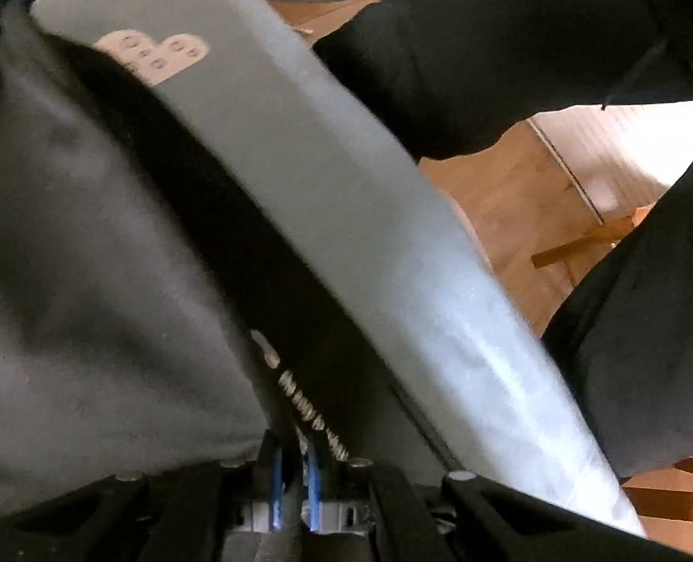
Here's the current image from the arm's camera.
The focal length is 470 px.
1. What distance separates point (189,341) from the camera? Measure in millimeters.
approximately 160 mm
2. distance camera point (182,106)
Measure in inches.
approximately 9.0 in
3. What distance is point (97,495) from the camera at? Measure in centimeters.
approximately 7.5 cm
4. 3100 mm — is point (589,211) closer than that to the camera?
yes
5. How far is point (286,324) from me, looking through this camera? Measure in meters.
approximately 0.217 m
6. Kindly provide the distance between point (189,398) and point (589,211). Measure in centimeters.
approximately 147.9 cm
